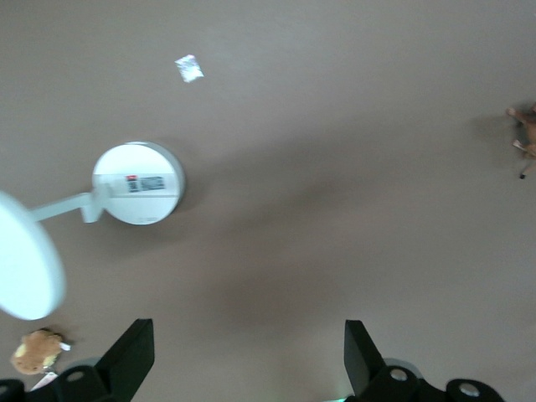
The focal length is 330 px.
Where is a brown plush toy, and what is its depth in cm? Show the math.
Pixel: (39, 349)
Endpoints: (22, 344), (54, 361)
Span in pixels = sqrt((54 - 22)^2 + (361 - 344)^2) = 36 px
True span: about 6.0 cm
Distance from the camera = focal length * true span / span in pixels = 330 * 6.0 / 36 = 55.0 cm
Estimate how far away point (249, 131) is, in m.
0.471
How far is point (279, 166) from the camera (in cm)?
48.8
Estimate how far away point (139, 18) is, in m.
0.423
